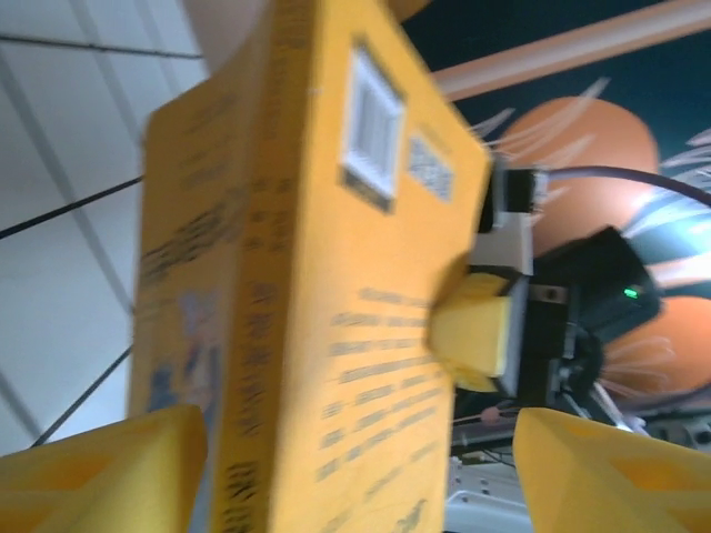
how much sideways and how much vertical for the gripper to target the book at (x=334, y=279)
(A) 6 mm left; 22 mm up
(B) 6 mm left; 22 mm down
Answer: (A) 6 mm left; 22 mm up
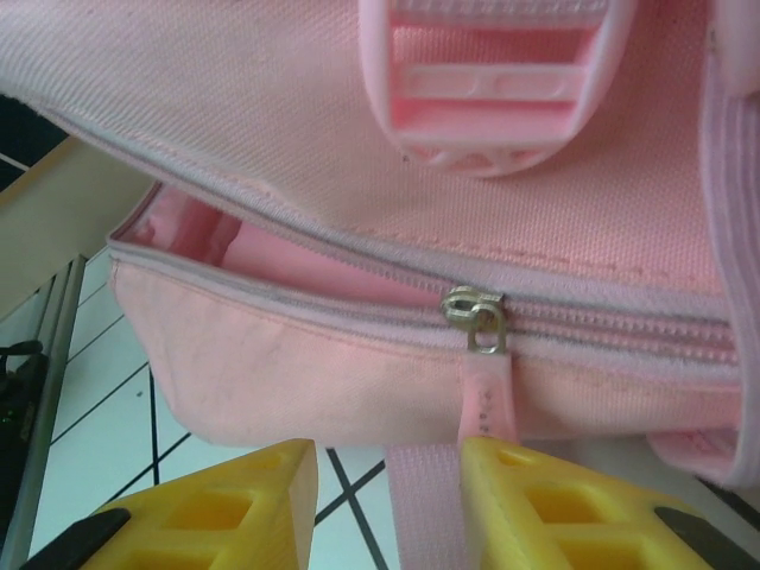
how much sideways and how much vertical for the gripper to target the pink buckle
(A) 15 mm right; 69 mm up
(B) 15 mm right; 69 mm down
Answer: (A) 15 mm right; 69 mm up
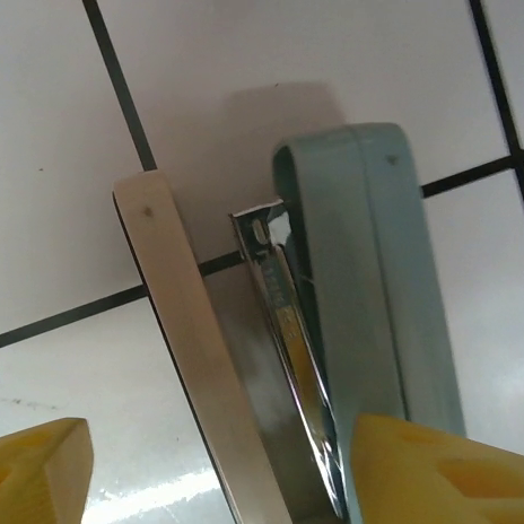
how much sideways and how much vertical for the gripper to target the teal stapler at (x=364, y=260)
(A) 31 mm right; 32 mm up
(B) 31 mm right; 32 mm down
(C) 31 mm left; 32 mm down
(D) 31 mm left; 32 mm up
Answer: (A) 31 mm right; 32 mm up
